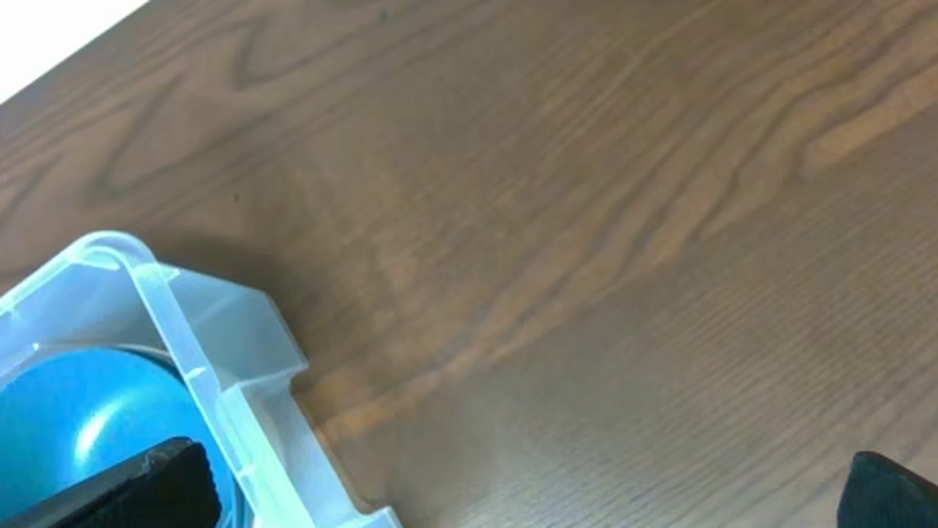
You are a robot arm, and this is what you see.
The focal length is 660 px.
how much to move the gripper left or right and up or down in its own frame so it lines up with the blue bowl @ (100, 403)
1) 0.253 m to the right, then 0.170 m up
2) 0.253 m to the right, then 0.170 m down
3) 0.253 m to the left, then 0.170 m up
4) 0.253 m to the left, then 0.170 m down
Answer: 4
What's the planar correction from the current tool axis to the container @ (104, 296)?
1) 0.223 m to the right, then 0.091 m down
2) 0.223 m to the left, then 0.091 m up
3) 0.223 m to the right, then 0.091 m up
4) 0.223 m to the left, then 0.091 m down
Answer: 4
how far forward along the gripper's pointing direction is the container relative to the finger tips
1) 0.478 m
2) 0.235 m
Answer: 2
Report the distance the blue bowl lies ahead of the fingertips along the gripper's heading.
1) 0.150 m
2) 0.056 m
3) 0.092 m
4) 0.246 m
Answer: 4
